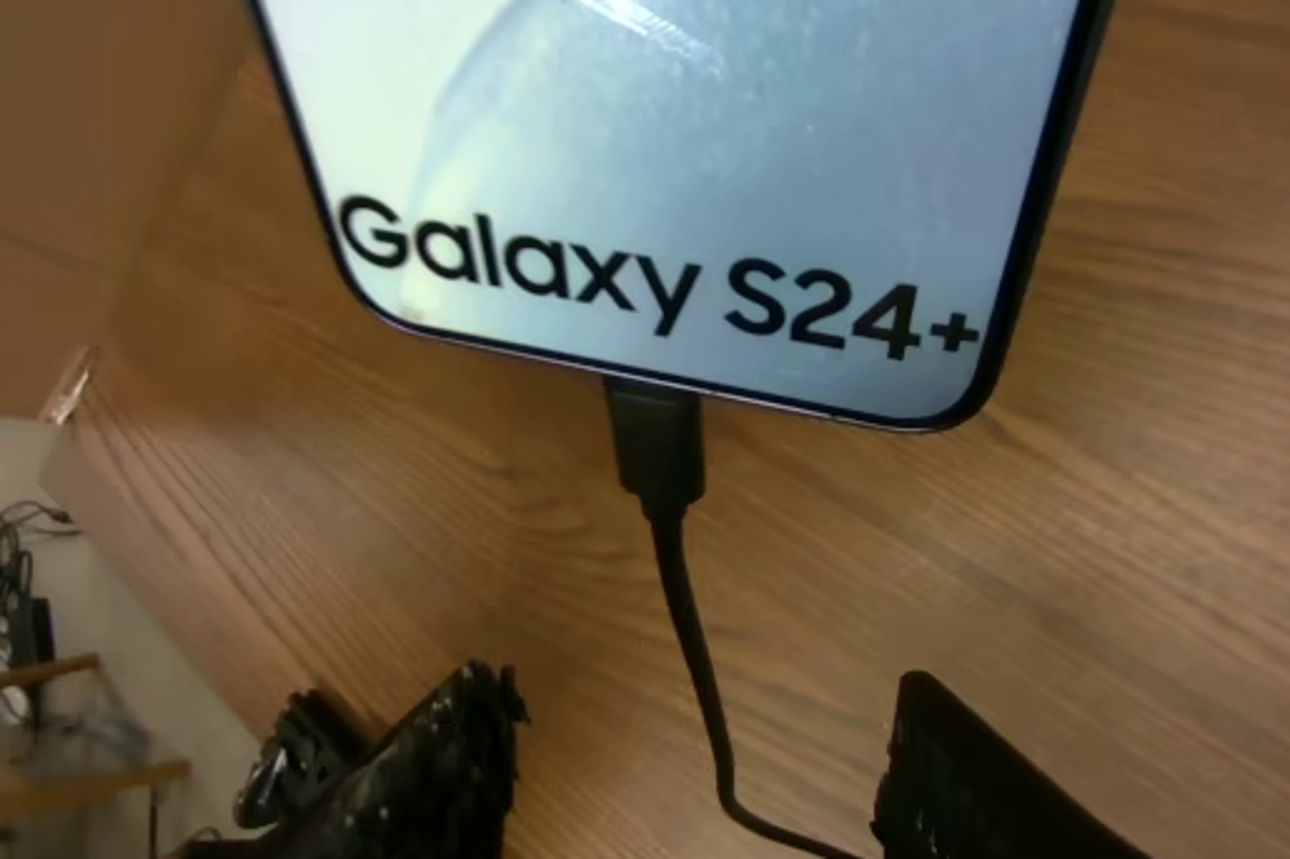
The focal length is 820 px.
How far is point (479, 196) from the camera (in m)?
0.080
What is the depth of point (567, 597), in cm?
47.3
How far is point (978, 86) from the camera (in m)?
0.063
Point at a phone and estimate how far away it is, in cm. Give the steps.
Position in the image: (682, 176)
Edge pixels: (316, 197), (1050, 197)
Span in the image = 1050 - 316 = 734 px
True span ≈ 7.2 cm
Depth = focal length × true span / span in the image = 820 × 7.2 / 734 = 8.0 cm
